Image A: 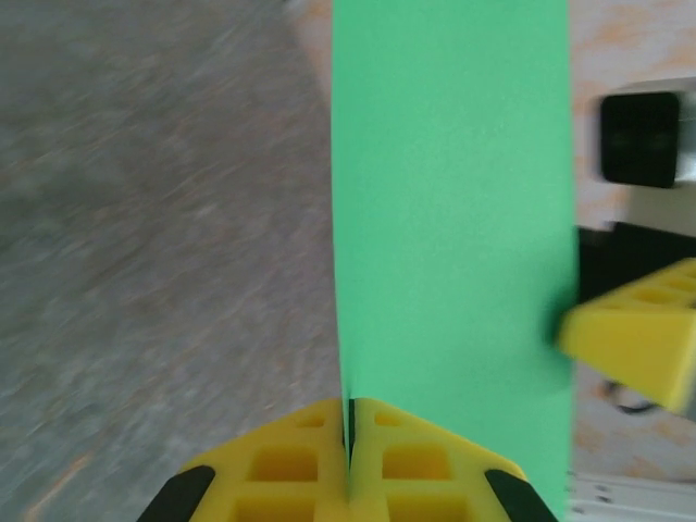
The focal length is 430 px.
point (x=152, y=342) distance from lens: 319 millimeters
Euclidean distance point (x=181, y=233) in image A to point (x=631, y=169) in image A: 328 millimeters
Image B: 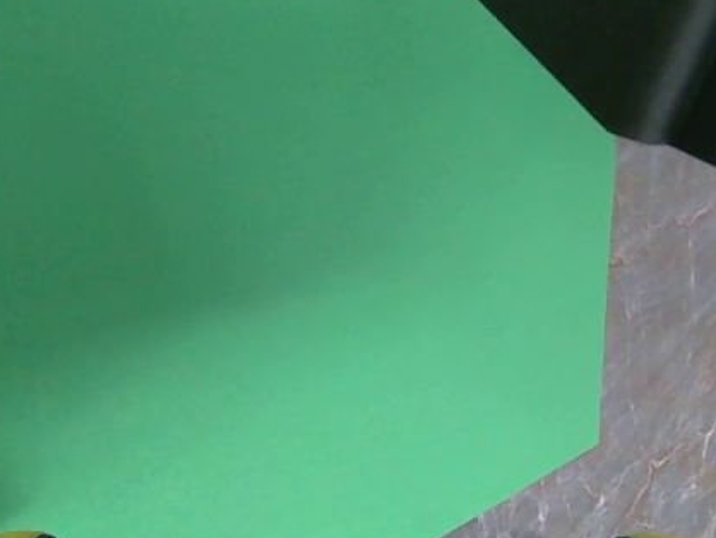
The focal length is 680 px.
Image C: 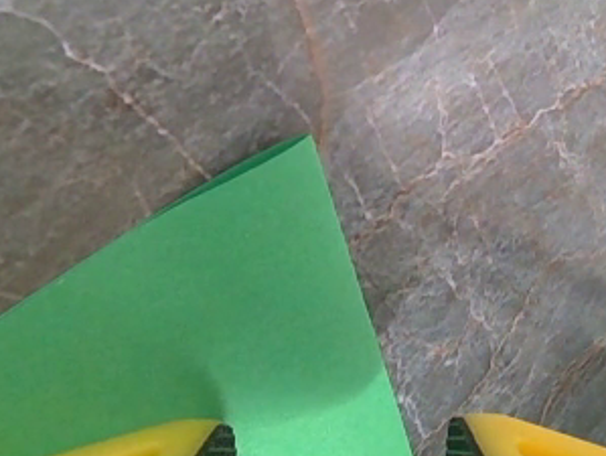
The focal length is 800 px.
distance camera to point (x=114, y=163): 74 millimeters
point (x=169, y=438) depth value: 84 millimeters
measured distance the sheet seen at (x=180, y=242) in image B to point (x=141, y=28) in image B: 34 millimeters
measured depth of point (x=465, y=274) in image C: 114 millimeters
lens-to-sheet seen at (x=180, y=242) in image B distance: 113 millimeters
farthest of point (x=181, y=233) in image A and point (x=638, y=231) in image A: point (x=181, y=233) in image A
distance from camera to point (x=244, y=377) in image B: 124 millimeters
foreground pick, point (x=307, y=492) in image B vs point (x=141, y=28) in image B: point (x=141, y=28) in image B
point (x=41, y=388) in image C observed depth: 78 millimeters
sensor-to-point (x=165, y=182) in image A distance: 380 millimeters
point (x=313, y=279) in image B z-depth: 132 millimeters
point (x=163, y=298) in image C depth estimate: 82 millimeters
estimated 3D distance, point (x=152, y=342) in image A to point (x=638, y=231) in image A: 313 millimeters
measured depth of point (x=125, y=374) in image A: 295 millimeters
